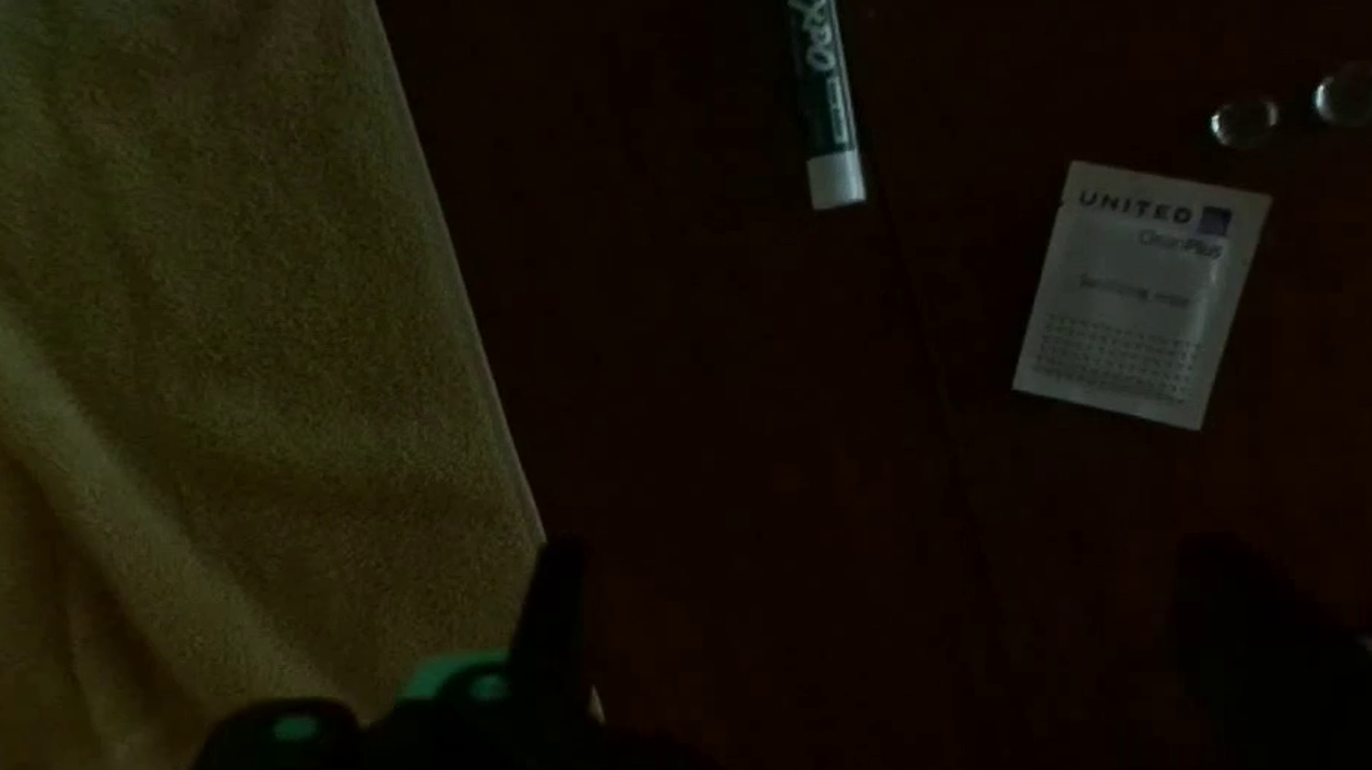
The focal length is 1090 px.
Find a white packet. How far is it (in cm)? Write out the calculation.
Location: (1156, 236)
Opposite edges: (1110, 409), (1170, 180)
Size in pixels = √((1170 - 1110)² + (409 - 180)²) = 237 px
Physical size ≈ 7.9 cm
Distance from the camera = focal length × physical size / size in pixels = 1090 × 7.9 / 237 = 36.3 cm
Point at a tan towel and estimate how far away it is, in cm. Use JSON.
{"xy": [128, 499], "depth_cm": 47.6}
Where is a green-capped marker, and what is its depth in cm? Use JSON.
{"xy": [833, 159], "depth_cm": 37.8}
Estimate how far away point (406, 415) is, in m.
0.449
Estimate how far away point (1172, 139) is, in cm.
36.1
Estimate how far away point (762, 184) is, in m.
0.401
